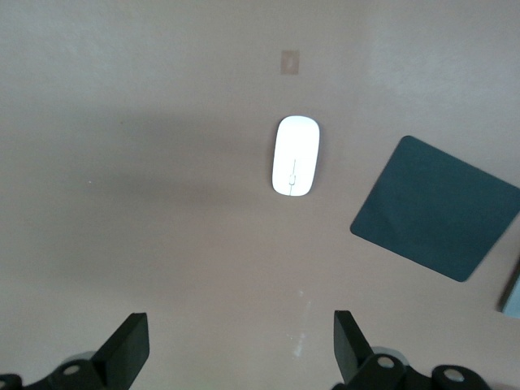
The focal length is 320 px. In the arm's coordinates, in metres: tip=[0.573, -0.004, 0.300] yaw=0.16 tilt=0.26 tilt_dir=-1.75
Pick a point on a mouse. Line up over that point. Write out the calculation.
Mouse: pixel (296, 145)
Spot straight below the gripper: (272, 174)
Error right in the image ≈ 0.034 m
Error up in the image ≈ 0.039 m
Image right, in the arm's axes = (cos(yaw), sin(yaw)) = (cos(0.16), sin(0.16)) = (0.987, 0.159)
Image up, in the arm's axes = (-sin(yaw), cos(yaw)) = (-0.159, 0.987)
Move = error right * image right + error up * image up = 0.034 * (0.987, 0.159) + 0.039 * (-0.159, 0.987) = (0.027, 0.044) m
New position = tip + move = (0.573, -0.004) + (0.027, 0.044) = (0.600, 0.040) m
Distance to move = sqrt(0.027^2 + 0.044^2) = 0.052 m
Lined up before the move (within 0.02 m)? 0.052 >= 0.02, so no
